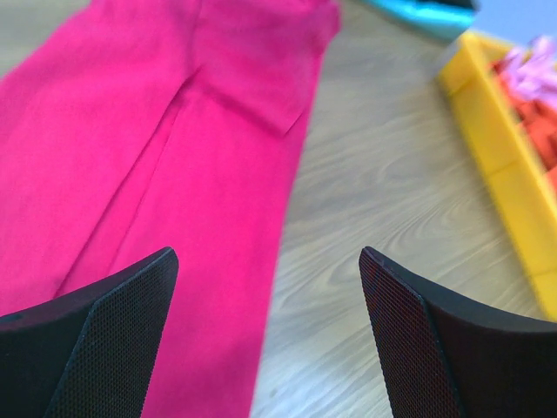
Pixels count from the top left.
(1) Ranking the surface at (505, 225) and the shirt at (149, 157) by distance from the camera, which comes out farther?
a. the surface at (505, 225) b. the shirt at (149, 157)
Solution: a. the surface at (505, 225)
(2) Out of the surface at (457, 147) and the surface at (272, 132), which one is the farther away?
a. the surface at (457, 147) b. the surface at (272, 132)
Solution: a. the surface at (457, 147)
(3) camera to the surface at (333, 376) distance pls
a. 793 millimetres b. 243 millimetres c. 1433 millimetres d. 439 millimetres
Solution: b. 243 millimetres
